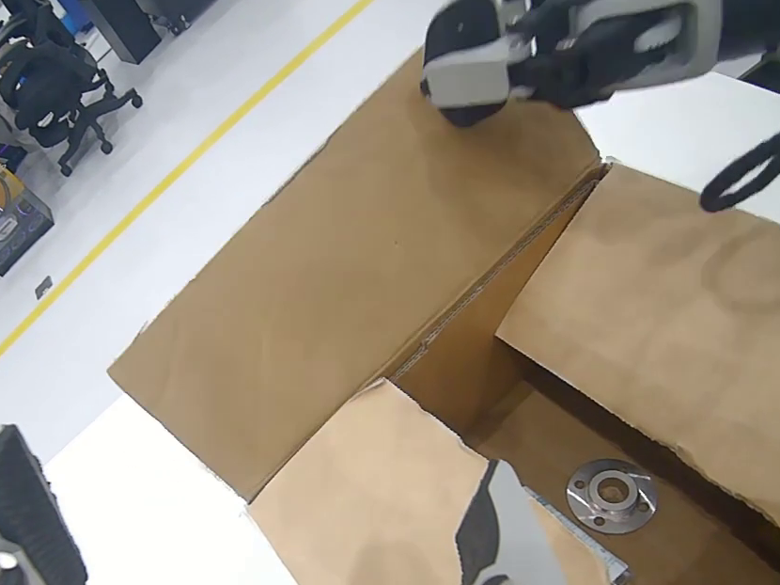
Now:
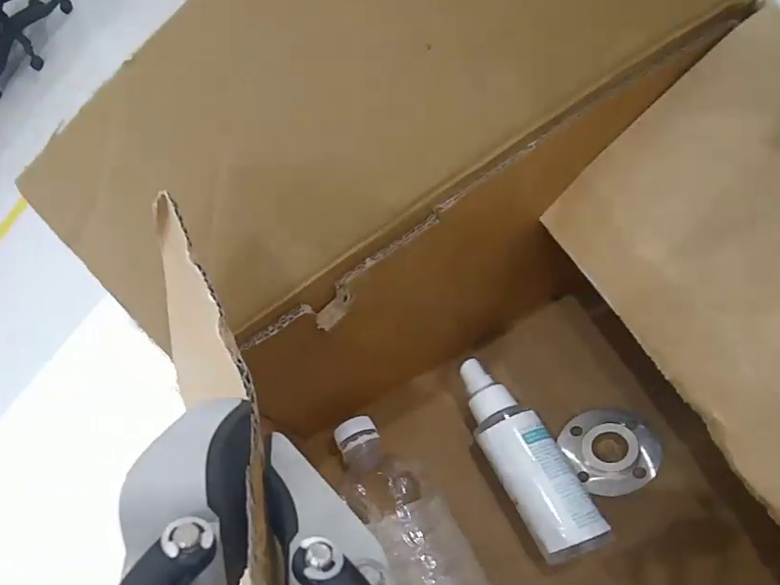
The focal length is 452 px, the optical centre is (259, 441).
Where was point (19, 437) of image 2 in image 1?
[84, 463]
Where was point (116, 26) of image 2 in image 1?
[179, 122]
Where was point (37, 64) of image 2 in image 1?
[106, 148]
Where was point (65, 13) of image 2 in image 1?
[135, 107]
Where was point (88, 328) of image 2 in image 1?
hidden
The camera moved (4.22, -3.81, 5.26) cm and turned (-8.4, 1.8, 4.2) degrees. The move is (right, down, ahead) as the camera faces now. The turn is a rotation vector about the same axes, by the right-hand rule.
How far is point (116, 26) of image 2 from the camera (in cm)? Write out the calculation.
Same point in image 1: (179, 122)
Lens distortion: too large to triangulate
Estimated depth ≈ 187.6 cm
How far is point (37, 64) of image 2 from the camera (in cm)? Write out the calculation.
Same point in image 1: (106, 148)
Lens distortion: too large to triangulate
Estimated depth ≈ 209.6 cm
